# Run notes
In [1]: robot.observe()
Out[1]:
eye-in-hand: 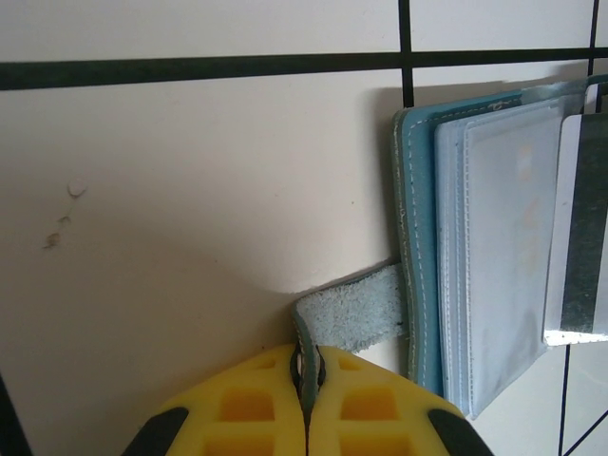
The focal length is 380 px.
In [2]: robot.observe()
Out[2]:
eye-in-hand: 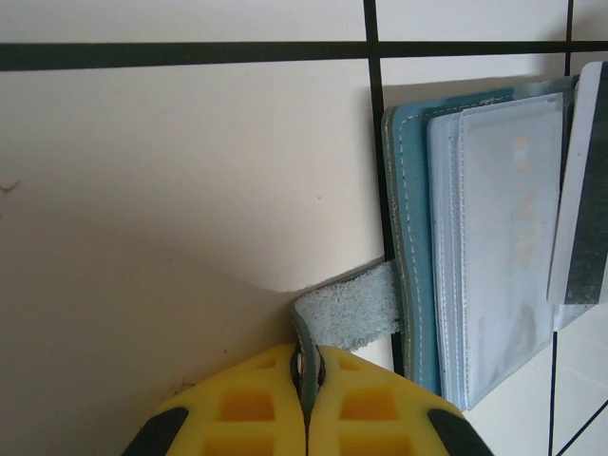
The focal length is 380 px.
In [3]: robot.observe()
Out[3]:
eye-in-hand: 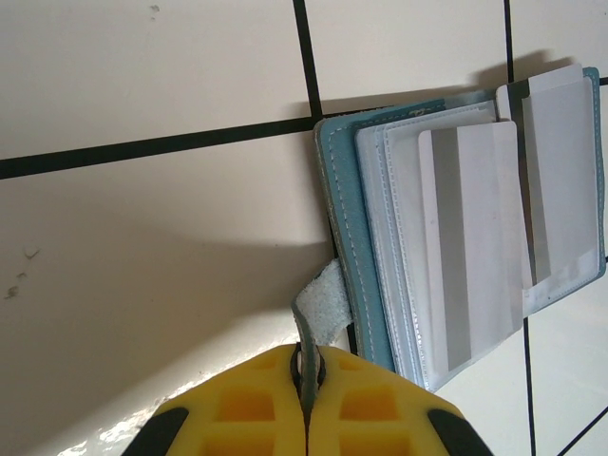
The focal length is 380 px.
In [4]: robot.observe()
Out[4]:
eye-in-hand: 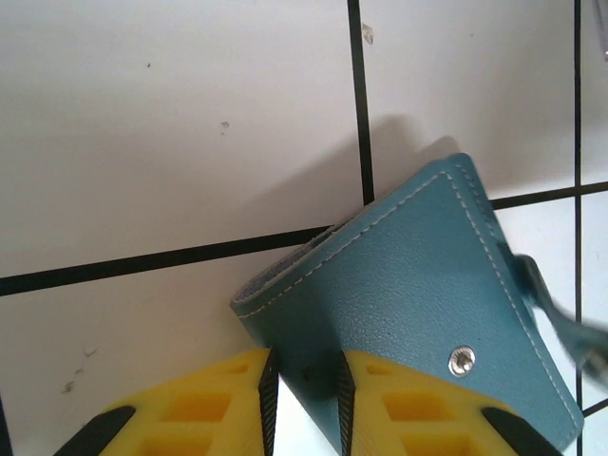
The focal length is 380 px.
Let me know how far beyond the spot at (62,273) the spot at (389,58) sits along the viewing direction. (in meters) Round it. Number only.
0.03
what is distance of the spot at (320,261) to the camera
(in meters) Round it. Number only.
0.09
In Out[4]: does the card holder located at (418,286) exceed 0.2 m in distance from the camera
no
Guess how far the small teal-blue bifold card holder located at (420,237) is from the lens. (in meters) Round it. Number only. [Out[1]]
0.10
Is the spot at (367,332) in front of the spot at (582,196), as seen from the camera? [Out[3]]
yes
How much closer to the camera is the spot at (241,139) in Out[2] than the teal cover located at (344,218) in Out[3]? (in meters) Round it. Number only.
0.03
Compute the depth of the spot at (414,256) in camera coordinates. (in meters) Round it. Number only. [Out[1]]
0.10
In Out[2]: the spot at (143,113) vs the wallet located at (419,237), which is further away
wallet located at (419,237)
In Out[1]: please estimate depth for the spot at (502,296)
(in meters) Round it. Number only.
0.12
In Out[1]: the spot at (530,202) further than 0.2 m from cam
no
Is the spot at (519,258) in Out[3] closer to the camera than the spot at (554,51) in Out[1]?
no
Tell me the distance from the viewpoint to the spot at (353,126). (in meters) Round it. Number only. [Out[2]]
0.09
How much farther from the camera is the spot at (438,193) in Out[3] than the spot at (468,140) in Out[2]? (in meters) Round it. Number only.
0.03
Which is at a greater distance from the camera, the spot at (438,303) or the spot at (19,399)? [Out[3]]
spot at (438,303)
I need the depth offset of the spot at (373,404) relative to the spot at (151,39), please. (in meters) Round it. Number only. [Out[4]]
-0.02
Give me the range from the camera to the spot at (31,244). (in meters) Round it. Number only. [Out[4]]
0.08
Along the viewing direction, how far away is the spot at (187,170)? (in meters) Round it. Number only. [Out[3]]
0.10
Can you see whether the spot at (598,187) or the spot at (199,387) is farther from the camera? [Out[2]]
spot at (598,187)
